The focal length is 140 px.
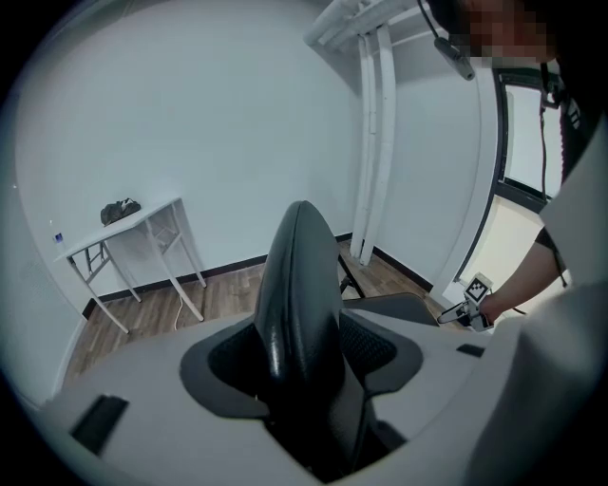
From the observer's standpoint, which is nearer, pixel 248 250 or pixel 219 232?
pixel 219 232

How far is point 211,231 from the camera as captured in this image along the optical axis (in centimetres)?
106.0

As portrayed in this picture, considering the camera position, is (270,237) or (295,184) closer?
(295,184)

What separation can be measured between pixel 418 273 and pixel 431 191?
681 millimetres

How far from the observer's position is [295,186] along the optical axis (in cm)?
118.9

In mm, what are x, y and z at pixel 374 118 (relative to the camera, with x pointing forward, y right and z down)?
(768, 496, -890)

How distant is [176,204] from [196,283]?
72.6cm

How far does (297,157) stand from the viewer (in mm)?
1076

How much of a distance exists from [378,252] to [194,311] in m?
1.663

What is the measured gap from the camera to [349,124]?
1090 millimetres

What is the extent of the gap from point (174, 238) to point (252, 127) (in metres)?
0.940

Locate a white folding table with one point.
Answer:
(123,224)

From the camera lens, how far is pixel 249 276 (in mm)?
1222

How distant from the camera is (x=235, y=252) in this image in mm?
1228

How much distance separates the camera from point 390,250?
1255 mm

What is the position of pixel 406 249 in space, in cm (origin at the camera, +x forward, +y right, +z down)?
(110.3, 88.2, 5.4)

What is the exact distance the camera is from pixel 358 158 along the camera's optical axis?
1.295 metres

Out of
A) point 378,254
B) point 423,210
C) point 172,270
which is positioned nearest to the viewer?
point 423,210
